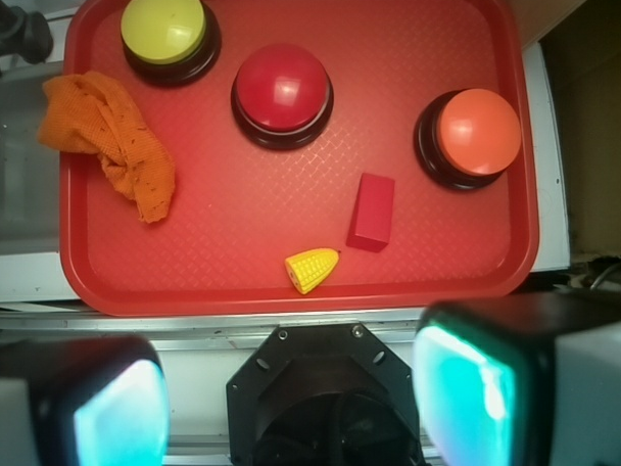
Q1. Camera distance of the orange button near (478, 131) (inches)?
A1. About 10.9 inches

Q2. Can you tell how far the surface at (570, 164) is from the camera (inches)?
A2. About 12.6 inches

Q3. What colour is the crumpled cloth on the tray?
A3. The crumpled cloth is orange.

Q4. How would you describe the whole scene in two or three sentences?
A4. A tray with rounded corners fills most of the view, with three domed buttons spread across its upper half and a cloth lying at its left side. A small block and a toy ear of corn lie nearer the front edge. Below the tray, dark gripper parts with glowing pads reach in from both bottom corners.

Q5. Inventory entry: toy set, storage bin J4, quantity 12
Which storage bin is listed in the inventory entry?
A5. Bin J4

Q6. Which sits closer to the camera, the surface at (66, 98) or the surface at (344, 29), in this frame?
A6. The surface at (66, 98)

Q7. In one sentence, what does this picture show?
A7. It shows a tray seen from above, holding push buttons, a crumpled cloth, a small block and a toy ear of corn, with gripper parts along the bottom edge.

